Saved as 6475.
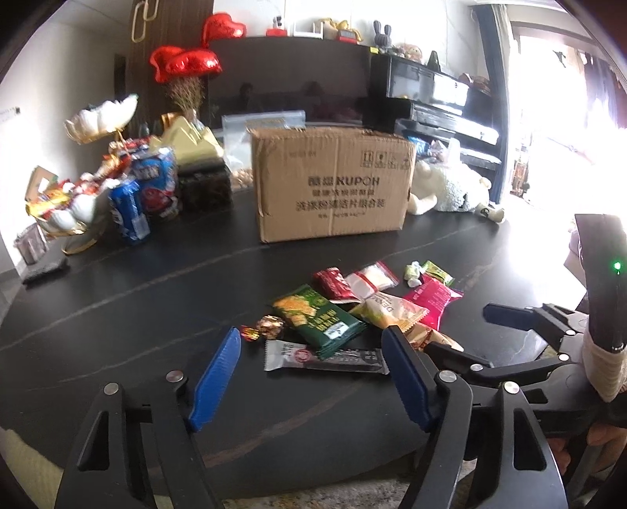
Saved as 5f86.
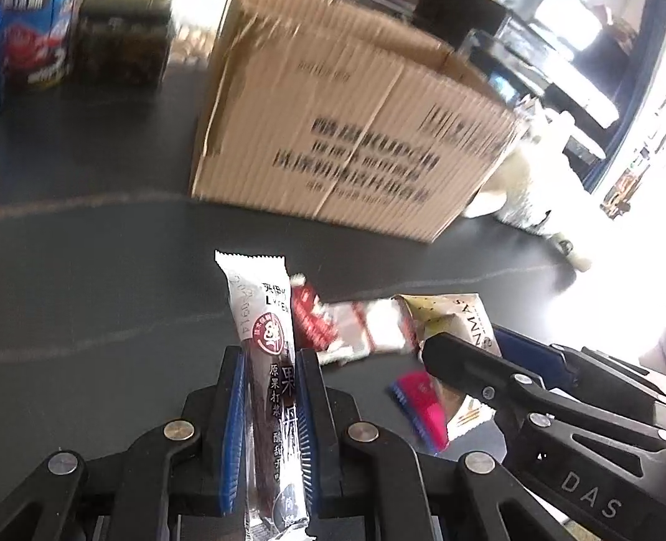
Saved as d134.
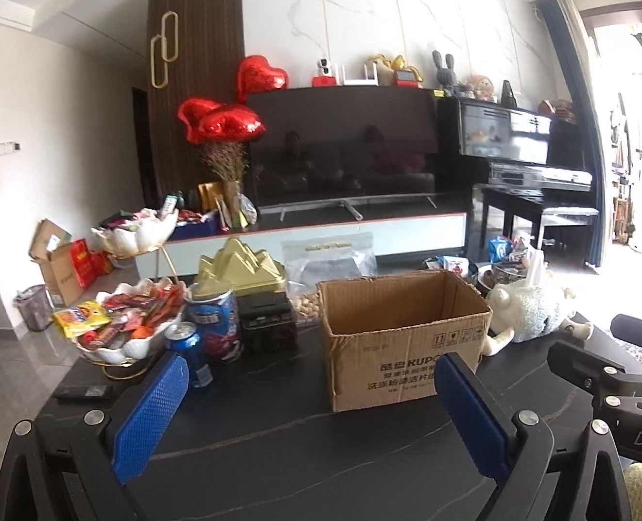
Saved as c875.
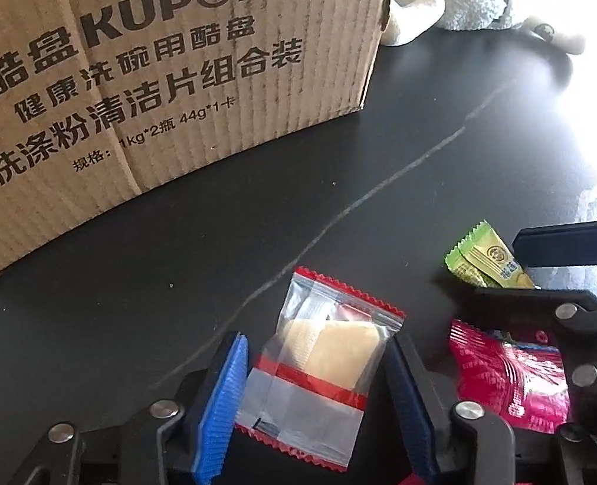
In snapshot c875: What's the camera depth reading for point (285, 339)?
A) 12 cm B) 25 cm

A

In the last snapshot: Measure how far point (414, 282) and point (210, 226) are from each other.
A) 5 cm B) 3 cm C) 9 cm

C

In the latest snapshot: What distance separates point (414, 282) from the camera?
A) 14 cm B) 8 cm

A

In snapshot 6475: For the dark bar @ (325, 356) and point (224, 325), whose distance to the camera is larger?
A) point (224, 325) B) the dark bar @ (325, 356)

A

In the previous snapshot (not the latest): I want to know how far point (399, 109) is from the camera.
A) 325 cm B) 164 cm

B

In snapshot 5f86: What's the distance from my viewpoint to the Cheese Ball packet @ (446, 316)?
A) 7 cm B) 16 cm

B

